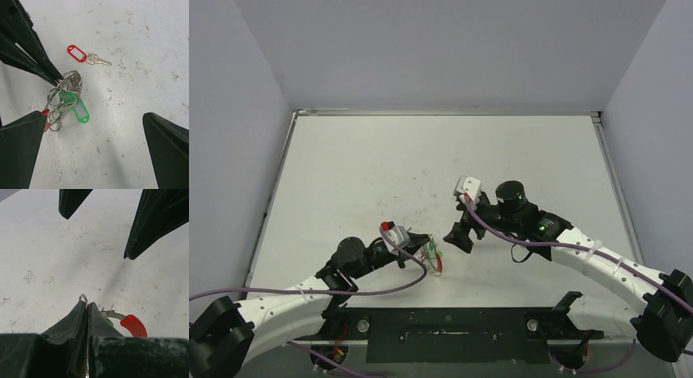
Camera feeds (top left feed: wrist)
Operator: Which is closer to where the photo was taken from, the surface at <6, 164> or the red-tagged key located at <82, 54>?
Robot: surface at <6, 164>
Operator: the depth at the surface at <116, 15>, in centimeters?
Robot: 38.5
Operator: If you measured straight from the surface at <12, 102> to the red-tagged key located at <82, 54> with a ruler, what would you get, in centimeters?
Robot: 16.9
Operator: Estimate the distance between the camera and the surface at <102, 37>. In centimeters, please.
Robot: 37.0
